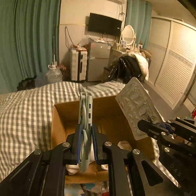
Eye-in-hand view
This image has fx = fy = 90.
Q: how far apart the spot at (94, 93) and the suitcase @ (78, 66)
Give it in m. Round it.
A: 1.3
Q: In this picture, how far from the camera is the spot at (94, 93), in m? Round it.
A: 0.3
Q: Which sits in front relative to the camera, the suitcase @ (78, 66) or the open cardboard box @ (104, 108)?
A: open cardboard box
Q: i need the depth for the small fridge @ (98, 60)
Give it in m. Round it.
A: 1.6
